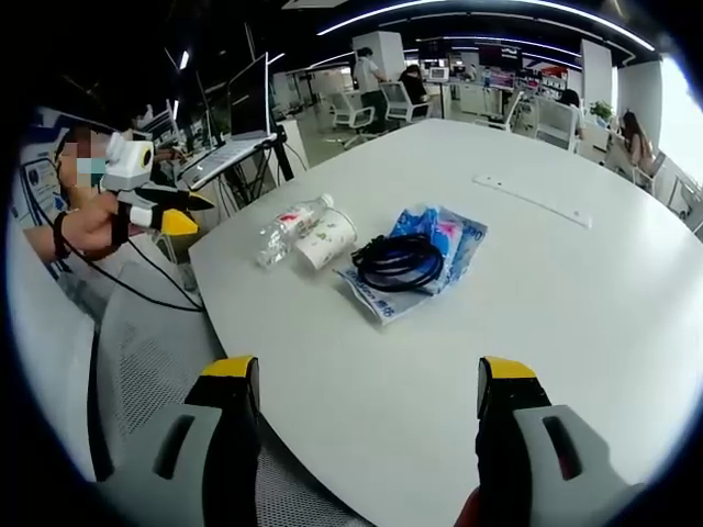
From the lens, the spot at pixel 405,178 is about 51.8 centimeters away.
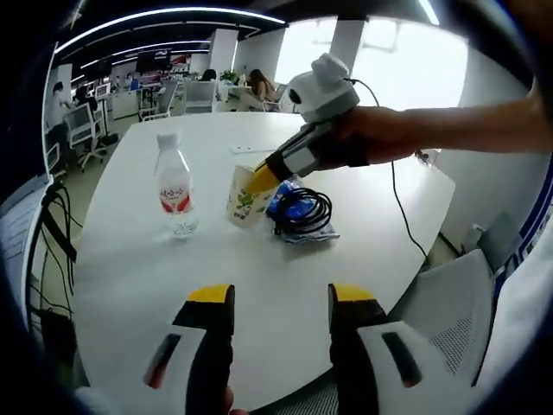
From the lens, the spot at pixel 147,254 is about 23.0 centimeters away.
